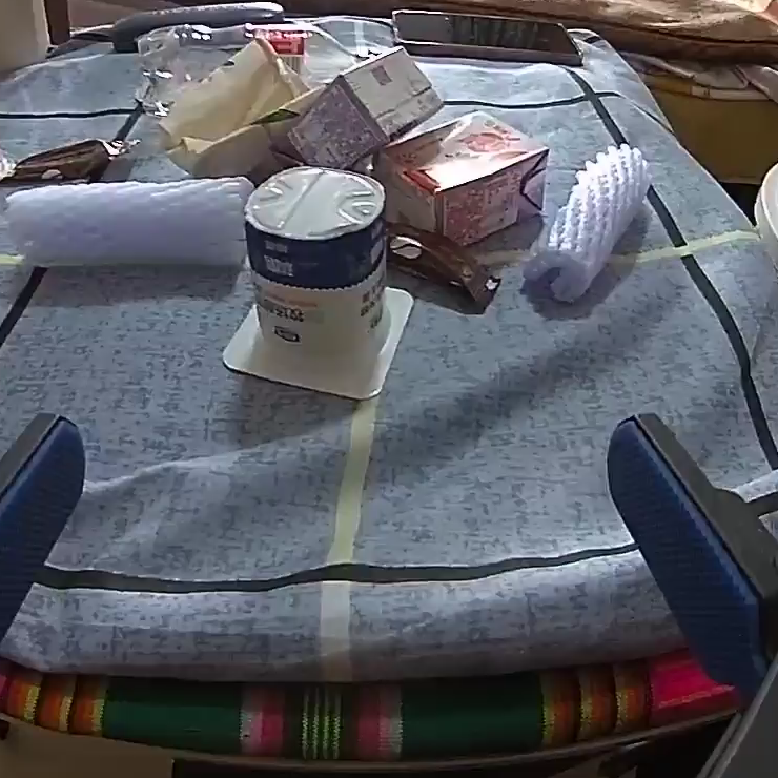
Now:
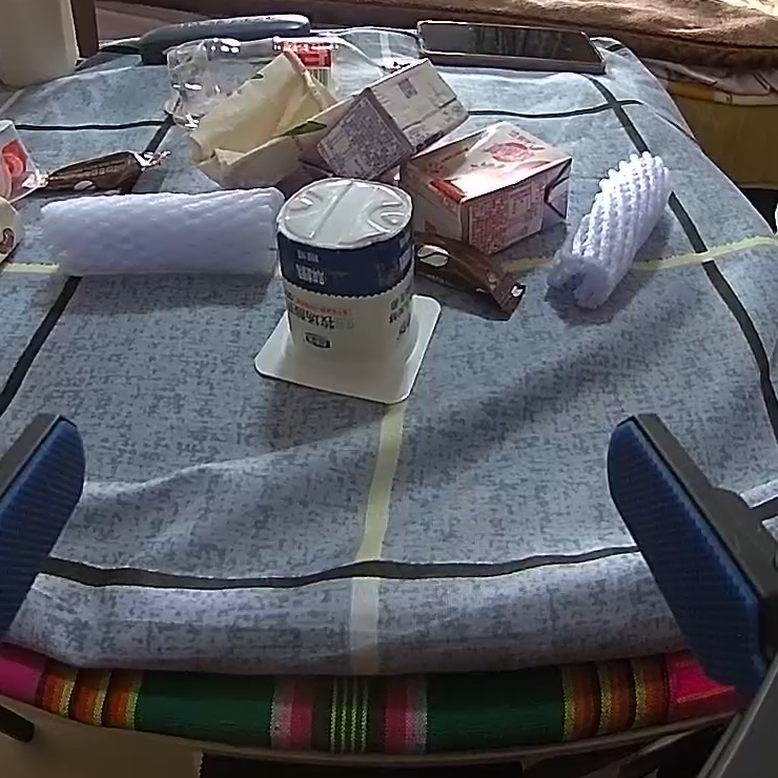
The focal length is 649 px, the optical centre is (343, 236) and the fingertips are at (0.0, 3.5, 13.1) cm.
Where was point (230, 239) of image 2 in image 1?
[198, 229]
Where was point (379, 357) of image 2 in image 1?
[349, 351]
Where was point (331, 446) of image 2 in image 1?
[300, 443]
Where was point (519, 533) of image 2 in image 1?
[495, 534]
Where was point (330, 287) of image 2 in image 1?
[299, 279]
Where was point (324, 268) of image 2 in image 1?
[293, 259]
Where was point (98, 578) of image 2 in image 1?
[62, 580]
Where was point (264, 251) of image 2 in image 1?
[232, 242]
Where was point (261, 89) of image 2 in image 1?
[232, 77]
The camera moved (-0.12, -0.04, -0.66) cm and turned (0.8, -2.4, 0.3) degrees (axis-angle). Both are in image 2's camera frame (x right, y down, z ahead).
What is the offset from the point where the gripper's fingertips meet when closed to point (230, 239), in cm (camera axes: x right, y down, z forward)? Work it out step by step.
Same point in image 1: (198, 229)
Lens distortion: small
Without the rotation = (198, 229) rotated by (-0.8, 2.4, -0.3) degrees = (226, 239)
Parallax in x = 226 - 230 = -4 px, too small to triangulate
Depth by eye ≈ 27.7 cm
Right of the camera = (x - centre x) · depth / focal length = (230 - 343) · 27.7 / 649 = -4.8 cm
Down from the camera = (y - centre y) · depth / focal length = (239 - 236) · 27.7 / 649 = 0.1 cm
From the fingertips = (right, down, depth) - fingertips = (-4.8, 0.1, 27.7) - (0.0, 3.5, 13.1) = (-4.8, -3.4, 14.6) cm
Between the fingers? no
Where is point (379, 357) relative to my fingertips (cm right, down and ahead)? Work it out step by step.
Same point in image 1: (349, 351)
Lens distortion: small
Without the rotation = (349, 351) rotated by (-0.8, 2.4, -0.3) degrees = (377, 360)
Parallax in y = 360 - 357 = 3 px, too small to triangulate
Depth by eye ≈ 23.1 cm
Right of the camera = (x - centre x) · depth / focal length = (379 - 343) · 23.1 / 649 = 1.3 cm
Down from the camera = (y - centre y) · depth / focal length = (357 - 236) · 23.1 / 649 = 4.3 cm
From the fingertips = (right, down, depth) - fingertips = (1.3, 4.3, 23.1) - (0.0, 3.5, 13.1) = (1.3, 0.8, 10.0) cm
Between the fingers? no
